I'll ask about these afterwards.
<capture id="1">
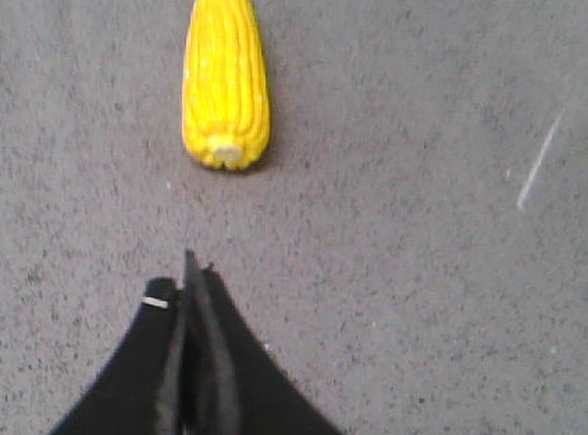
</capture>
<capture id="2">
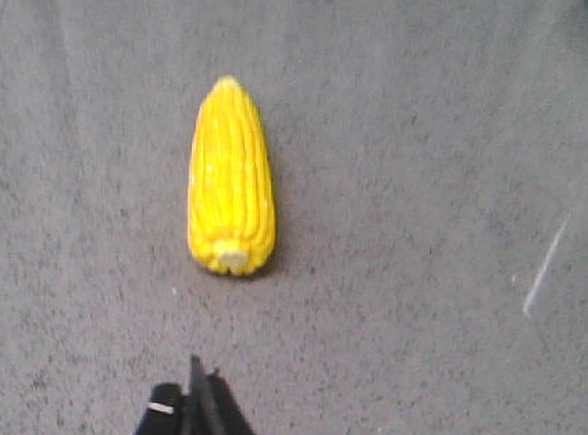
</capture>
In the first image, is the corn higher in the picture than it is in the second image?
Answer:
yes
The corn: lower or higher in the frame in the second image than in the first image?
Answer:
lower
